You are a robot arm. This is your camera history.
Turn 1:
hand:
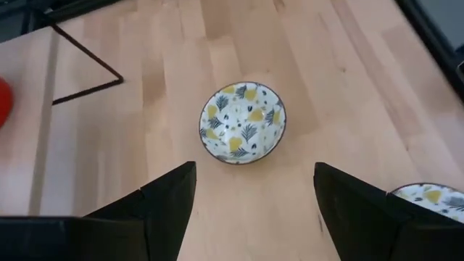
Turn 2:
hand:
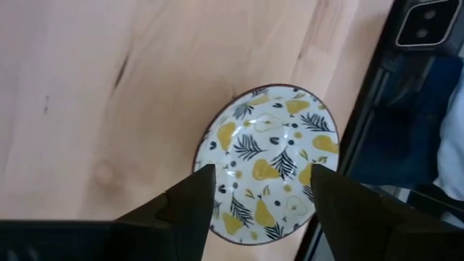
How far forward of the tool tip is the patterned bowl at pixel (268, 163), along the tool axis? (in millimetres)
91 millimeters

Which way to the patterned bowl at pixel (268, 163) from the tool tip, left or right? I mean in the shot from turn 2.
right

